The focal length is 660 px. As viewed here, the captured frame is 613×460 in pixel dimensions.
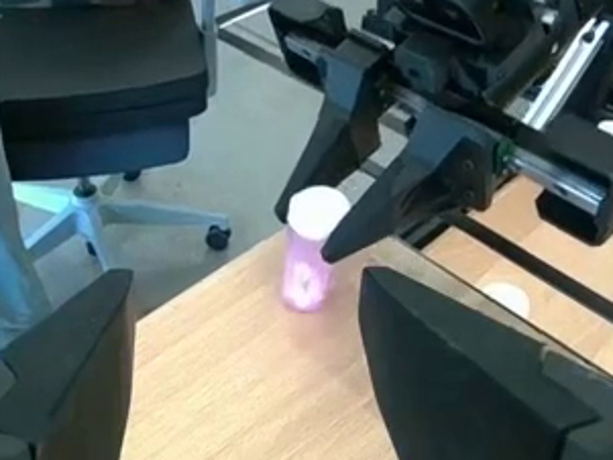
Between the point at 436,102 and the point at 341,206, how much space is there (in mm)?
63

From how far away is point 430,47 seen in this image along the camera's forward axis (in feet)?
0.963

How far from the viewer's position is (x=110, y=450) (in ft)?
0.275

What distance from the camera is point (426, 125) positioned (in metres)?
0.286

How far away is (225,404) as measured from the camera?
0.931 ft

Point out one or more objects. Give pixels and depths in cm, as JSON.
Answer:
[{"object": "office chair", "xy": [108, 70], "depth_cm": 112.2}]

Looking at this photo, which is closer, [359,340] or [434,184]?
[434,184]

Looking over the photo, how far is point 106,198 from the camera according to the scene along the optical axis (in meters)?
1.619

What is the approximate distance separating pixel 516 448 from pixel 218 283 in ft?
0.881

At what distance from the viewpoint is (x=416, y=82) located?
1.004 ft

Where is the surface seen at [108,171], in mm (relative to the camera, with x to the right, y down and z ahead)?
(-370, -108, 1182)

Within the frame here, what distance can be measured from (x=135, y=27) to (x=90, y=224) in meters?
0.508

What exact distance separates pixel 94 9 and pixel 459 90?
3.921ft

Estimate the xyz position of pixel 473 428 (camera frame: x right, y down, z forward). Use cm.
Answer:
(1.8, 2.2, 8.0)

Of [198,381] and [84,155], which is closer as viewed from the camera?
[198,381]

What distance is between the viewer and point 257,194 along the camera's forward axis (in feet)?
6.079

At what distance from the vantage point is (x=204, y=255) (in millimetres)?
1662

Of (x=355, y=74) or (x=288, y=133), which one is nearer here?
(x=355, y=74)
